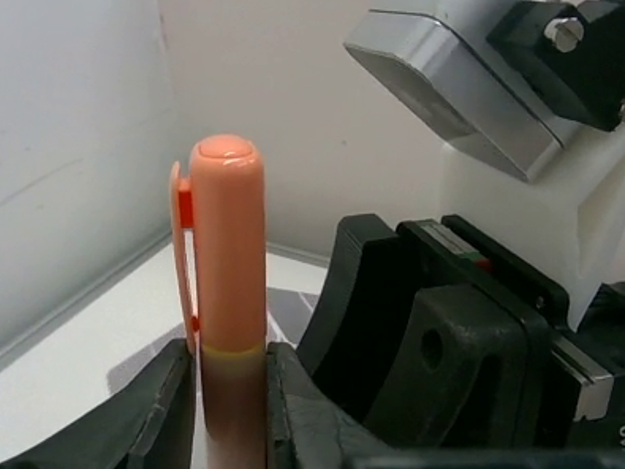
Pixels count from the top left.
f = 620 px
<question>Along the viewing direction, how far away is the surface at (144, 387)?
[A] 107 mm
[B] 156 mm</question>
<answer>A</answer>
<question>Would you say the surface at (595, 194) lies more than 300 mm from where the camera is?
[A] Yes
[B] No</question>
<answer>B</answer>
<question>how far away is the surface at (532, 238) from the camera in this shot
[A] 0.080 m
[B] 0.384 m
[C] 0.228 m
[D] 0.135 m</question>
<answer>D</answer>
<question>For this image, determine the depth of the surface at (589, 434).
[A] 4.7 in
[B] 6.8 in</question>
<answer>A</answer>
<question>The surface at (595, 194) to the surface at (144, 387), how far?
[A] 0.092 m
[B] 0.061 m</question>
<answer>A</answer>
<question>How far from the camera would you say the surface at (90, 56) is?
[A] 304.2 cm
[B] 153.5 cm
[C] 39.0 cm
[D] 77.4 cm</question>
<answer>D</answer>
